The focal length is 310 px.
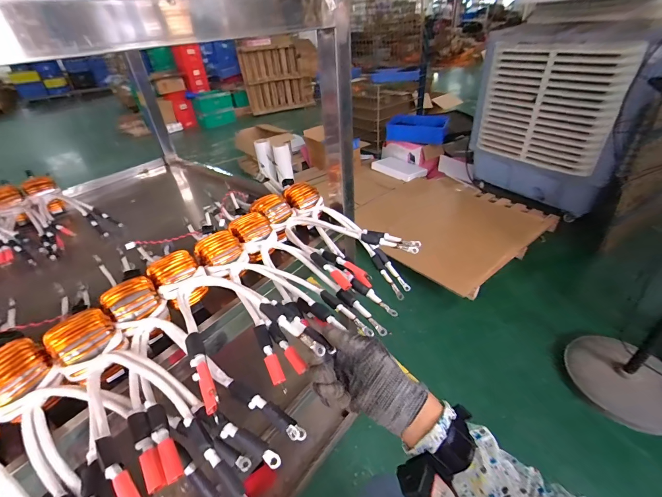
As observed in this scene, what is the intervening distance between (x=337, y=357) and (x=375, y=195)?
2.21 meters

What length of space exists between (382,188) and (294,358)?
228.8 centimetres

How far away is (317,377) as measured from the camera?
32.8 centimetres

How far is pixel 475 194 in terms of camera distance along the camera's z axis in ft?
8.09

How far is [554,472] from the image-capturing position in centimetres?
123.6

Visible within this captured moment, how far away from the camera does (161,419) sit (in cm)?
31.7

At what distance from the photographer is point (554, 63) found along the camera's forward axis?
171.9 centimetres

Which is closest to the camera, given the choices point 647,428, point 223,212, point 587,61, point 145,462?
point 145,462

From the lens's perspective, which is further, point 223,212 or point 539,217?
point 539,217

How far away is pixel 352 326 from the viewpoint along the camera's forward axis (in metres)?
0.42

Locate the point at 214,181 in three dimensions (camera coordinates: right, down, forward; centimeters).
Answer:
(-36.4, -20.9, 97.4)

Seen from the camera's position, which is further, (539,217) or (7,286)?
(539,217)

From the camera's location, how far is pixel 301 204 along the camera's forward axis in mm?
644

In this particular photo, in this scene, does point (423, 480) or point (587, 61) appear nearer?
point (423, 480)

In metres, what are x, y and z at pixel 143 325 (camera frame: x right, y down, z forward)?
(-0.242, 0.099, 0.402)

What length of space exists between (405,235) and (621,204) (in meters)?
1.28

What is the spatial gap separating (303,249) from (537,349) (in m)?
1.50

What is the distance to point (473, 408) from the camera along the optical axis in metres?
1.42

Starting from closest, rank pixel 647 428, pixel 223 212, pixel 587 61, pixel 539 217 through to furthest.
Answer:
pixel 223 212, pixel 647 428, pixel 587 61, pixel 539 217

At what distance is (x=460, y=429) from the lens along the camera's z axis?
328 mm

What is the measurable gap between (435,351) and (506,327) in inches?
15.33

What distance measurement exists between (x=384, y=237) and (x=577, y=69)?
1.93 m

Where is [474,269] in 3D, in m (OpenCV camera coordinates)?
(0.931, 0.136, 2.021)
